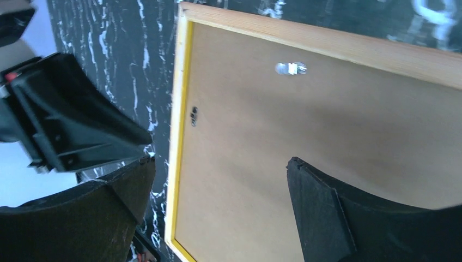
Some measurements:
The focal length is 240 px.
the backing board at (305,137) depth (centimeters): 18.0
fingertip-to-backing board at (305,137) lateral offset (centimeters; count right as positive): 6.5
